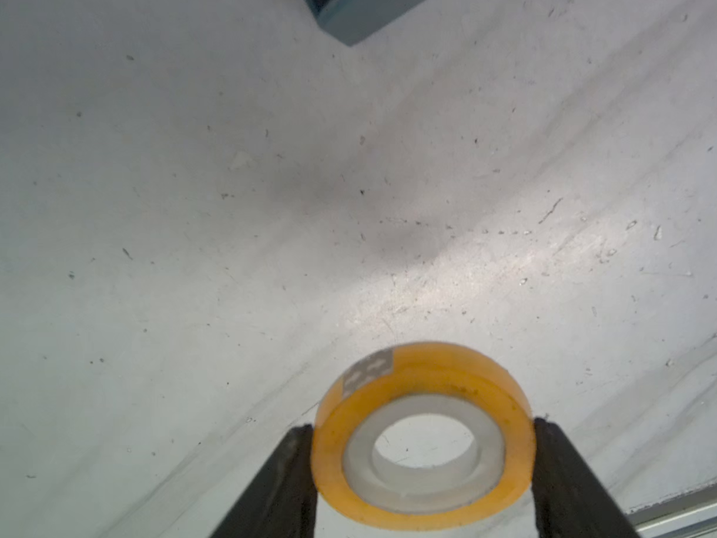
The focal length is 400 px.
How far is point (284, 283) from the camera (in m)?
0.162
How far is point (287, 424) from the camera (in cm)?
18.2
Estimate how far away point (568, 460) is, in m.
0.079
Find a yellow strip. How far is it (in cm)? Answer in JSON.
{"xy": [424, 367], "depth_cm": 8.1}
